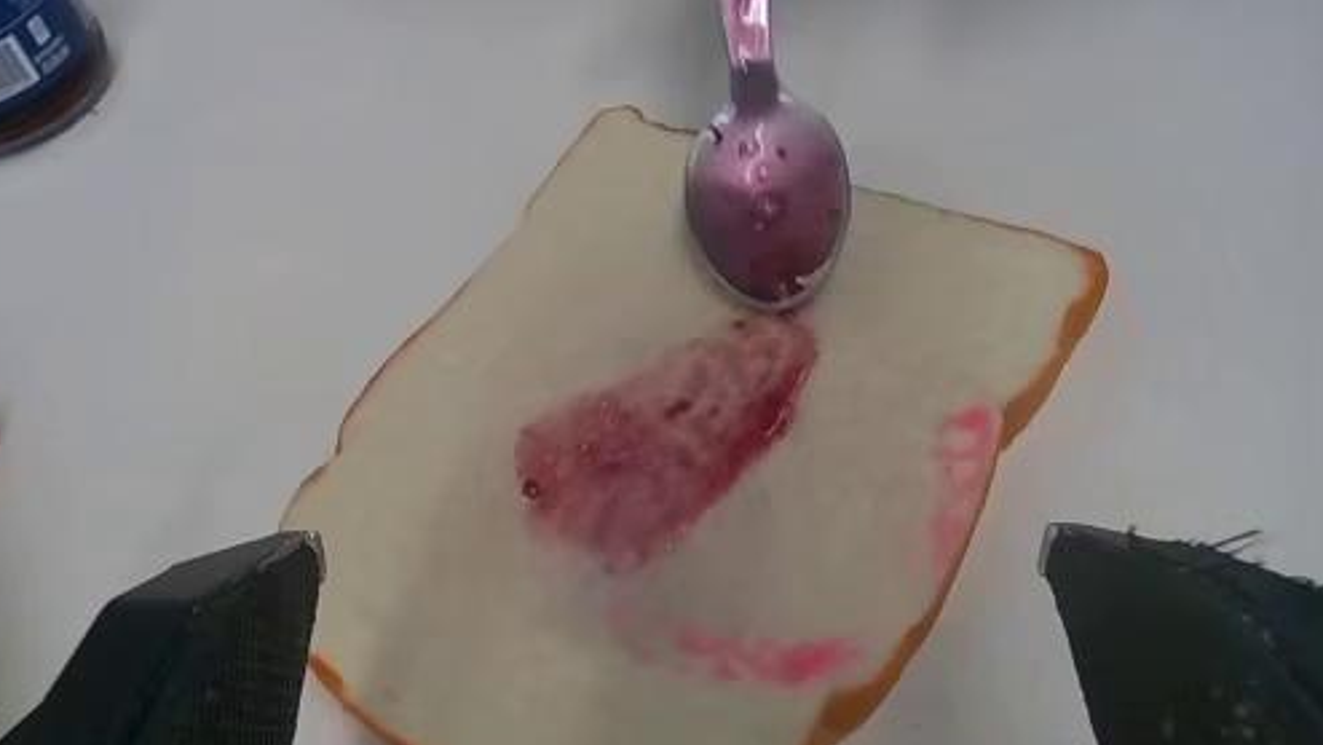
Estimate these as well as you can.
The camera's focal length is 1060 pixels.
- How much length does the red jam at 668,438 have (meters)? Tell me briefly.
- The estimated length of the red jam at 668,438 is 0.05 m.
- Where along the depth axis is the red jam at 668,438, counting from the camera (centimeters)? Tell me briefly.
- The red jam at 668,438 appears at a camera distance of 17 cm.
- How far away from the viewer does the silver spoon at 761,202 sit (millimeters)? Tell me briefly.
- In this image, the depth of the silver spoon at 761,202 is roughly 179 mm.
